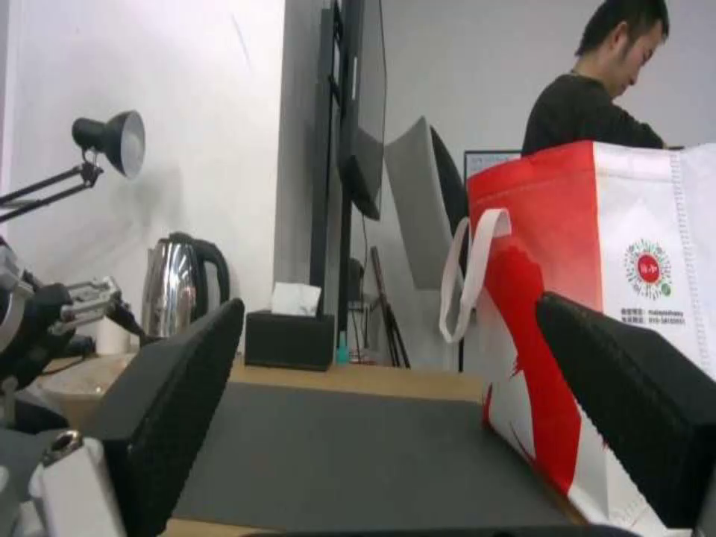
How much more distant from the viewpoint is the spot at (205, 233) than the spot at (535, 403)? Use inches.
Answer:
24.4
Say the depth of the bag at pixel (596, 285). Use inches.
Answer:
13.3
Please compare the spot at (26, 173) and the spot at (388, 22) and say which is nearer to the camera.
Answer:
spot at (26, 173)
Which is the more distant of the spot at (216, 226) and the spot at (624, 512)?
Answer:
spot at (216, 226)
